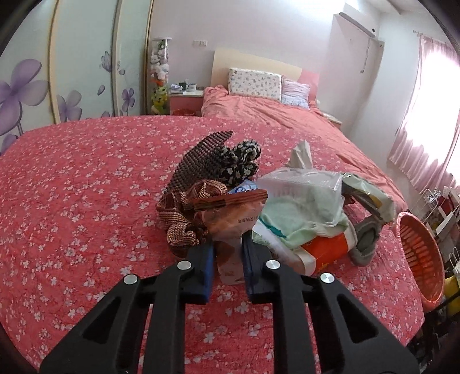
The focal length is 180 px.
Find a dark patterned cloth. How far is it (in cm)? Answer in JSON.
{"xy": [237, 162], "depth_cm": 23.3}
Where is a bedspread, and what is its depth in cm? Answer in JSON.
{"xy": [80, 187], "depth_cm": 19.6}
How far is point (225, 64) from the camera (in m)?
1.823
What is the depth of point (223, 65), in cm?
182.7
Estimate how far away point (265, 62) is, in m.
1.837
